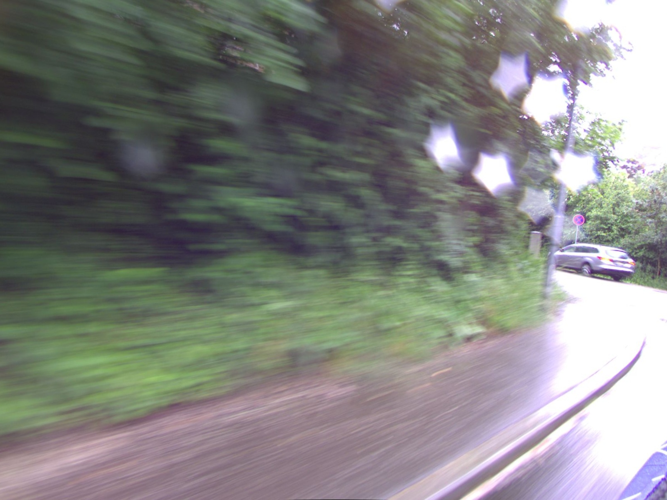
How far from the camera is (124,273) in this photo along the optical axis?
3055mm

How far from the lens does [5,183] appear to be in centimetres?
298

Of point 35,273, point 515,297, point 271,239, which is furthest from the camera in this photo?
point 515,297

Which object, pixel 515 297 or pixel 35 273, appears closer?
pixel 35 273

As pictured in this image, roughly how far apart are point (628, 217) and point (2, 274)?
2763 cm

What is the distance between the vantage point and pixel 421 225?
6193mm

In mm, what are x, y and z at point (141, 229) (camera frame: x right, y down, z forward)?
(-1701, -173, 3681)

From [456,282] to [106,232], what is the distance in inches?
184

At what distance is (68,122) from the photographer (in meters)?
2.92

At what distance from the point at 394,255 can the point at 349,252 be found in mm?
1083

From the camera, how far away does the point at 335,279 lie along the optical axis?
4.78 metres

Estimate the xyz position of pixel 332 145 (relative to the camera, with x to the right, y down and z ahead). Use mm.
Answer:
(-12, -1046, 4300)

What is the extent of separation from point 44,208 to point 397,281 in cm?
380

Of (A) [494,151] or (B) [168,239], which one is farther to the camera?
(A) [494,151]

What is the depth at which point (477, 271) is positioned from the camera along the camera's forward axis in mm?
6590

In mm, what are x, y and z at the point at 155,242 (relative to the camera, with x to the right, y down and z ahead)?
(-1653, -67, 3858)

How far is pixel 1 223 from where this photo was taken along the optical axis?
289cm

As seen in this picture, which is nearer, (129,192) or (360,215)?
(129,192)

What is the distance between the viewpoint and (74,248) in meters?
3.11

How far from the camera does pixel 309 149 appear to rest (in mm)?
4378

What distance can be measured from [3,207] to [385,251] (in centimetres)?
393

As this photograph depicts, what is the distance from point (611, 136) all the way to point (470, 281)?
8.15 metres

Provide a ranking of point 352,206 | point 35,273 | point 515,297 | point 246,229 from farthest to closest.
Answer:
point 515,297 > point 352,206 > point 246,229 > point 35,273
